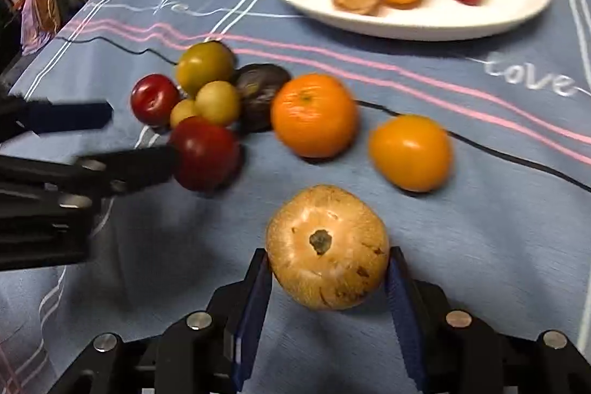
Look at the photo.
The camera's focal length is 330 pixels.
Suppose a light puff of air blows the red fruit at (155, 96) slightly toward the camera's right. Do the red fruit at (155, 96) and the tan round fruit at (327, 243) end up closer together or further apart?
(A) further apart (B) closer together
(B)
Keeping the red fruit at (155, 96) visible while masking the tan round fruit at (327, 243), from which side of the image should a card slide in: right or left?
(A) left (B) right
(B)
